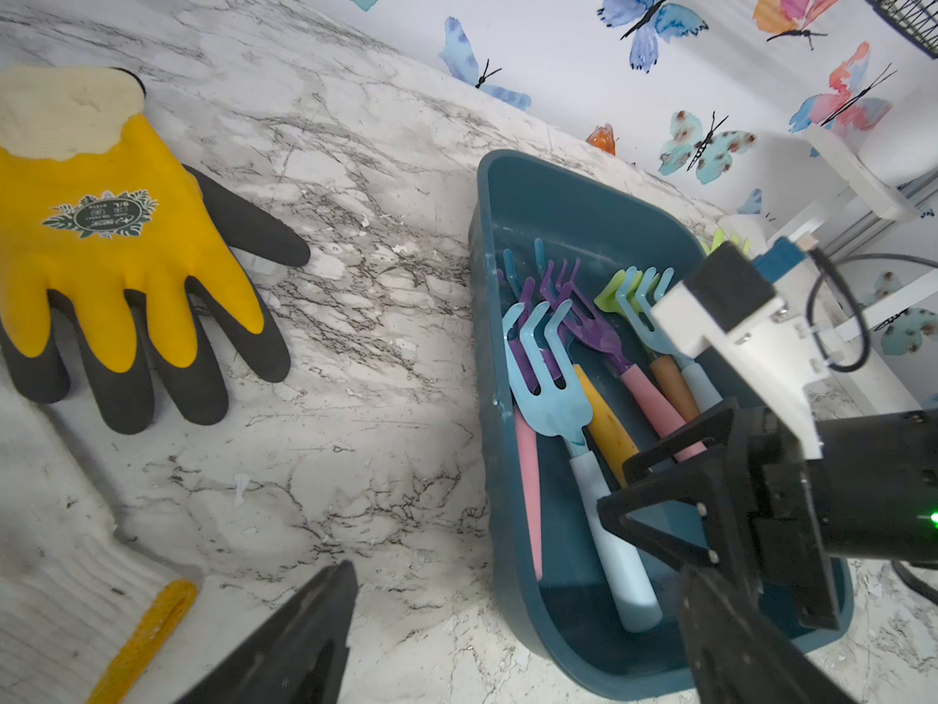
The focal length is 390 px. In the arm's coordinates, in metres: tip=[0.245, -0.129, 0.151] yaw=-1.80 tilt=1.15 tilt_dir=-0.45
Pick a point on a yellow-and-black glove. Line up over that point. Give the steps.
Yellow-and-black glove: at (105, 233)
Going straight down, the gripper lands at: (392, 626)
Gap right in the picture ~ -0.182 m
Gap up in the picture ~ 0.156 m
Picture right, in the arm's axes = (cos(yaw), sin(yaw)) = (cos(-1.80), sin(-1.80)) = (-0.227, -0.974)
Picture up, in the arm's axes = (-sin(yaw), cos(yaw)) = (0.974, -0.227)
Move = gap right * picture right + gap up * picture up = -0.182 * (-0.227, -0.974) + 0.156 * (0.974, -0.227) = (0.193, 0.142) m
New position = tip + move = (0.245, -0.129) + (0.193, 0.142) = (0.438, 0.013) m
Length of the move = sqrt(0.193**2 + 0.142**2) = 0.240 m
Lined up before the move (within 0.02 m)? 0.240 >= 0.02, so no
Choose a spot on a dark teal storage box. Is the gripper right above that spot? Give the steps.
Dark teal storage box: at (542, 201)
Going straight down, the gripper lands at: (392, 626)
Gap right in the picture ~ 0.073 m
Gap up in the picture ~ 0.314 m
Picture right, in the arm's axes = (cos(yaw), sin(yaw)) = (cos(-1.80), sin(-1.80)) = (-0.227, -0.974)
Picture up, in the arm's axes = (-sin(yaw), cos(yaw)) = (0.974, -0.227)
Move = gap right * picture right + gap up * picture up = 0.073 * (-0.227, -0.974) + 0.314 * (0.974, -0.227) = (0.289, -0.142) m
New position = tip + move = (0.245, -0.129) + (0.289, -0.142) = (0.534, -0.271) m
Length of the move = sqrt(0.289**2 + (-0.142)**2) = 0.322 m
Lined up (within 0.02 m)? 0.322 >= 0.02, so no
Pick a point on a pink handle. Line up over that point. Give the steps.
Pink handle: at (663, 416)
Going straight down, the gripper lands at: (392, 626)
Gap right in the picture ~ 0.192 m
Gap up in the picture ~ 0.140 m
Picture right, in the arm's axes = (cos(yaw), sin(yaw)) = (cos(-1.80), sin(-1.80)) = (-0.227, -0.974)
Picture up, in the arm's axes = (-sin(yaw), cos(yaw)) = (0.974, -0.227)
Move = gap right * picture right + gap up * picture up = 0.192 * (-0.227, -0.974) + 0.140 * (0.974, -0.227) = (0.093, -0.219) m
New position = tip + move = (0.245, -0.129) + (0.093, -0.219) = (0.338, -0.348) m
Length of the move = sqrt(0.093**2 + (-0.219)**2) = 0.238 m
Lined up before the move (within 0.02 m)? 0.238 >= 0.02, so no
